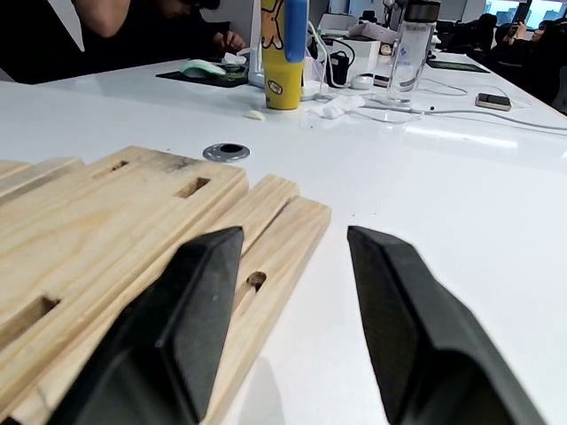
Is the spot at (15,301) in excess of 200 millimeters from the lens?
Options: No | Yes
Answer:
No
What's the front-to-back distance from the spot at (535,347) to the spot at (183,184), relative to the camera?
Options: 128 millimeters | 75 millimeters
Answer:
75 millimeters
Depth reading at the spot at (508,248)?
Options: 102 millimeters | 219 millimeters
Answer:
219 millimeters
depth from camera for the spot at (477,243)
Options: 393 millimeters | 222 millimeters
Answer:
222 millimeters
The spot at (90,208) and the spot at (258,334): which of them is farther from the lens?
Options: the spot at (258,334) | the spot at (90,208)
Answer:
the spot at (90,208)
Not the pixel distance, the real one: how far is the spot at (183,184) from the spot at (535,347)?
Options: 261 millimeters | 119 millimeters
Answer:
261 millimeters
